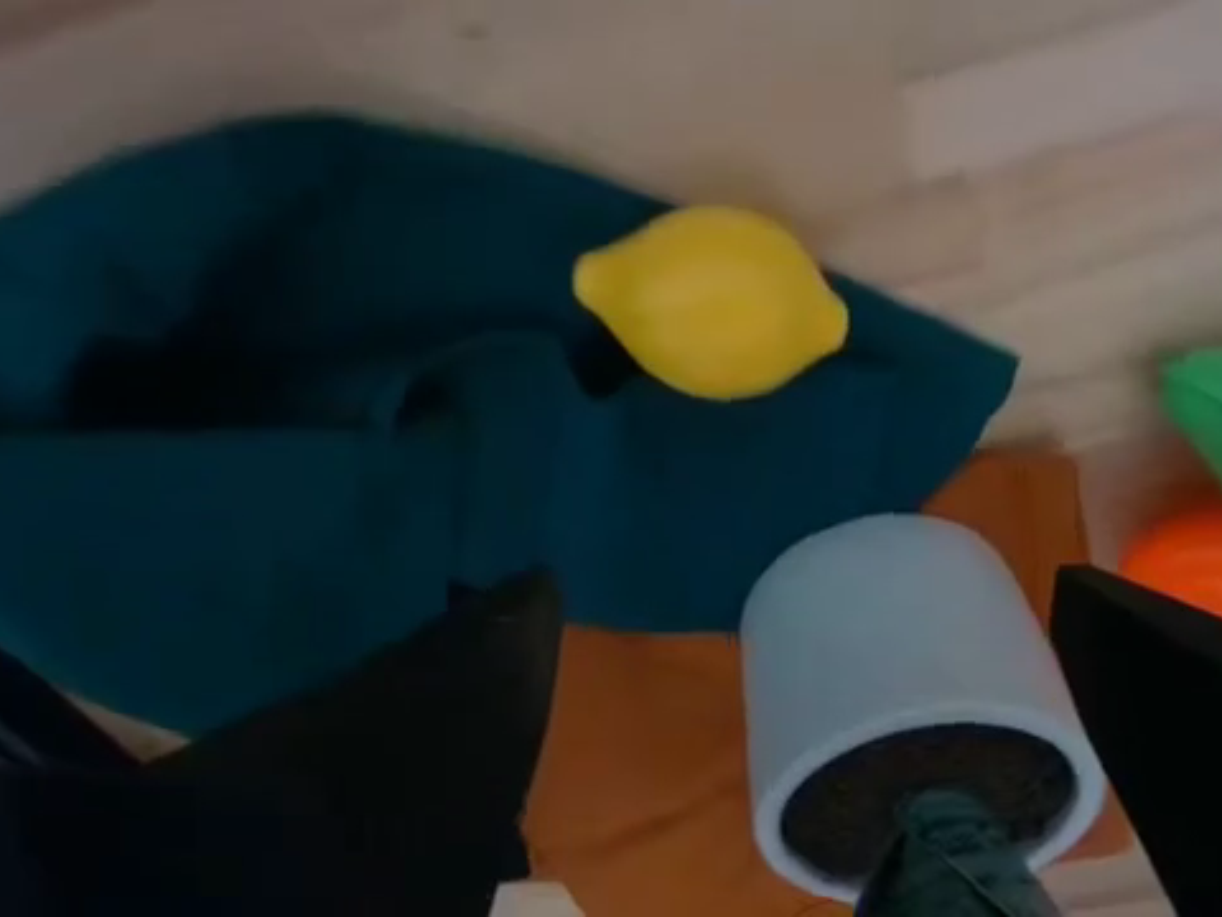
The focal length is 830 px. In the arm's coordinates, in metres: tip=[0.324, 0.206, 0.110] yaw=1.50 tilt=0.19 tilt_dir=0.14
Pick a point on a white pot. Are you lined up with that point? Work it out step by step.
White pot: pixel (920, 689)
Where the gripper would land: (768, 359)
Offset right in the image ≈ 0.035 m
Offset up in the image ≈ -0.072 m
Image right, in the arm's axes = (cos(yaw), sin(yaw)) = (cos(1.50), sin(1.50)) = (0.071, 0.997)
Image up, in the arm's axes = (-sin(yaw), cos(yaw)) = (-0.997, 0.071)
Move = offset right × image right + offset up × image up = 0.035 × (0.071, 0.997) + (-0.072) × (-0.997, 0.071) = (0.074, 0.030) m
New position = tip + move = (0.324, 0.206) + (0.074, 0.030) = (0.398, 0.236) m
Length of the move = √(0.074² + 0.030²) = 0.080 m
Lined up (within 0.02 m)? 0.080 ≥ 0.02, so no
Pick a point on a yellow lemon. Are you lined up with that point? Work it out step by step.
Yellow lemon: pixel (711, 301)
Where the gripper would land: (768, 359)
Offset right in the image ≈ -0.012 m
Offset up in the image ≈ 0.013 m
Image right, in the arm's axes = (cos(yaw), sin(yaw)) = (cos(1.50), sin(1.50)) = (0.071, 0.997)
Image up, in the arm's axes = (-sin(yaw), cos(yaw)) = (-0.997, 0.071)
Move = offset right × image right + offset up × image up = -0.012 × (0.071, 0.997) + 0.013 × (-0.997, 0.071) = (-0.014, -0.011) m
New position = tip + move = (0.324, 0.206) + (-0.014, -0.011) = (0.310, 0.195) m
Length of the move = √((-0.014)² + (-0.011)²) = 0.018 m
Lined up (within 0.02 m)? 0.018 < 0.02, so yes
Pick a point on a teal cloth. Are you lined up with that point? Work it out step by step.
Teal cloth: pixel (220, 459)
Where the gripper would land: (768, 359)
Offset right in the image ≈ -0.127 m
Offset up in the image ≈ -0.022 m
Image right, in the arm's axes = (cos(yaw), sin(yaw)) = (cos(1.50), sin(1.50)) = (0.071, 0.997)
Image up, in the arm's axes = (-sin(yaw), cos(yaw)) = (-0.997, 0.071)
Move = offset right × image right + offset up × image up = -0.127 × (0.071, 0.997) + (-0.022) × (-0.997, 0.071) = (0.013, -0.128) m
New position = tip + move = (0.324, 0.206) + (0.013, -0.128) = (0.337, 0.078) m
Length of the move = √(0.013² + (-0.128)²) = 0.129 m
Lined up (within 0.02 m)? 0.129 ≥ 0.02, so no
